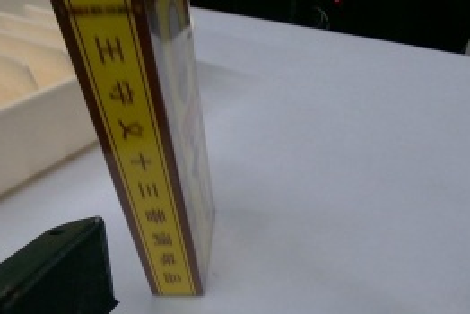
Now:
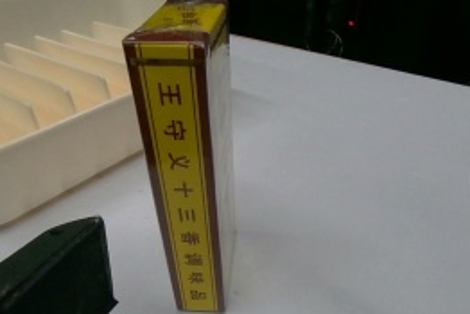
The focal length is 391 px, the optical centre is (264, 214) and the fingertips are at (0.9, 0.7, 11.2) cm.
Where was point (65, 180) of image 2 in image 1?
[32, 163]
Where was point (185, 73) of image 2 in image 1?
[124, 24]
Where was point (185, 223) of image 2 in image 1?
[148, 199]
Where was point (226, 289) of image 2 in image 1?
[203, 271]
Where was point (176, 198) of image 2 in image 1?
[134, 171]
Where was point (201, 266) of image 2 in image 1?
[171, 246]
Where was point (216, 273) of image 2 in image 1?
[188, 253]
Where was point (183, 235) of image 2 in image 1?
[148, 213]
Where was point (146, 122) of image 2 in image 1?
[87, 84]
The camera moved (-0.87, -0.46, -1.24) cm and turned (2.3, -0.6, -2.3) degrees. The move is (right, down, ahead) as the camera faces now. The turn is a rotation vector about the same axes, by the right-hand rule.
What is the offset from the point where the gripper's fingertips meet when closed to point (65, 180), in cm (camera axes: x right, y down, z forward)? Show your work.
Same point in image 1: (32, 163)
Lens distortion: small
Without the rotation = (32, 163) rotated by (-2.3, 0.6, 2.3) degrees = (40, 170)
Shift in x = 40 - 65 = -25 px
Pixels from centre = 40 - 264 = -224 px
Depth = (focal length * move right - pixels from centre * move ahead) / shift = (391 * (-0.87) - (-224) * (-1.24)) / (-25) = (-340.17 - 277.76) / (-25) = -617.93 / (-25) = 24.7 cm
Right of the camera = (x - centre x) * depth / focal length = (65 - 264) * 24.7 / 391 = -12.6 cm
Down from the camera = (y - centre y) * depth / focal length = (180 - 214) * 24.7 / 391 = -2.1 cm
Offset = (right, down, depth) - fingertips = (-12.6, -2.1, 24.7) - (0.9, 0.7, 11.2) = (-13.5, -2.8, 13.5) cm
Between the fingers? no
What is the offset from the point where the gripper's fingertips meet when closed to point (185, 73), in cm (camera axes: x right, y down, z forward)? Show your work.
Same point in image 1: (124, 24)
Lens distortion: small
Without the rotation = (124, 24) rotated by (-2.3, 0.6, 2.3) degrees = (138, 38)
Shift in x = 138 - 185 = -47 px
Pixels from centre = 138 - 264 = -126 px
Depth = (focal length * move right - pixels from centre * move ahead) / shift = (391 * (-0.87) - (-126) * (-1.24)) / (-47) = (-340.17 - 156.24) / (-47) = -496.41 / (-47) = 10.6 cm
Right of the camera = (x - centre x) * depth / focal length = (185 - 264) * 10.6 / 391 = -2.1 cm
Down from the camera = (y - centre y) * depth / focal length = (73 - 214) * 10.6 / 391 = -3.8 cm
Offset = (right, down, depth) - fingertips = (-2.1, -3.8, 10.6) - (0.9, 0.7, 11.2) = (-3.0, -4.5, -0.6) cm
Between the fingers? no
